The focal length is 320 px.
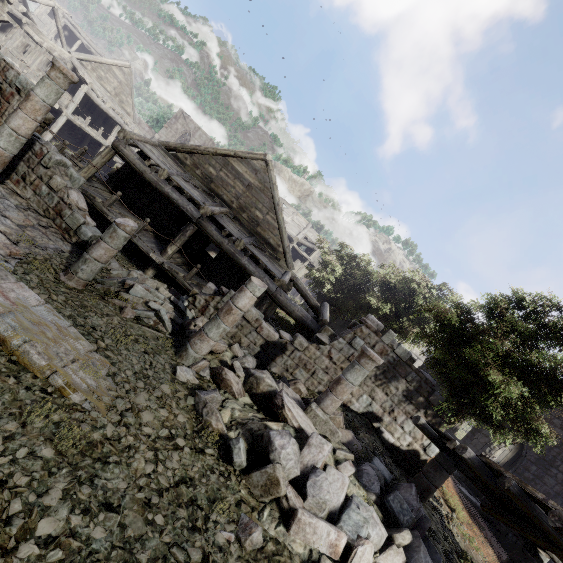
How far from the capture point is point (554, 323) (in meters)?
10.7

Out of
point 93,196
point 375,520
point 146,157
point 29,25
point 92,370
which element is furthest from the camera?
point 29,25

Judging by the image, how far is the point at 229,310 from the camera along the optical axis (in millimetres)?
7769

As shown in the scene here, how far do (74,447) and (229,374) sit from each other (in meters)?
3.97

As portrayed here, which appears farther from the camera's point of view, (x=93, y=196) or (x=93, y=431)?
(x=93, y=196)

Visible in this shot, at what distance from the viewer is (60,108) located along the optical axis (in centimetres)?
2196

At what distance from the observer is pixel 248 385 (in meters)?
8.14

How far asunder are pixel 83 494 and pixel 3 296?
3.66 m

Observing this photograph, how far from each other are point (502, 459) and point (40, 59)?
38.9 meters

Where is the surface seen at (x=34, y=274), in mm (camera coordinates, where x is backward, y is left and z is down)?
(-7040, 5616, -149)

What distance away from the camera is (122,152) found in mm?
12522

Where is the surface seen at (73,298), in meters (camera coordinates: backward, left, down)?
(-7.22, 4.84, 0.41)

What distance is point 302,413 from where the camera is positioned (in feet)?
24.5

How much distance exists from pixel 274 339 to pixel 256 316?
0.99m

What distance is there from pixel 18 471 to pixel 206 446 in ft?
9.63

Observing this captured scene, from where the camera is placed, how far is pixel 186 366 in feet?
25.4

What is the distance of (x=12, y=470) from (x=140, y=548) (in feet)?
5.67

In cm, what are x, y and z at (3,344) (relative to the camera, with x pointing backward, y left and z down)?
(-468, 425, 97)

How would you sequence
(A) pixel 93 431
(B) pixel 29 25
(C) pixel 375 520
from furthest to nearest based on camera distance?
(B) pixel 29 25, (C) pixel 375 520, (A) pixel 93 431

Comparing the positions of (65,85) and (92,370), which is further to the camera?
(65,85)

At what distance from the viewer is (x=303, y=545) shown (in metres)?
5.01

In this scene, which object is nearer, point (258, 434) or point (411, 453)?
point (258, 434)

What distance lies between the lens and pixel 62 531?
3.27m
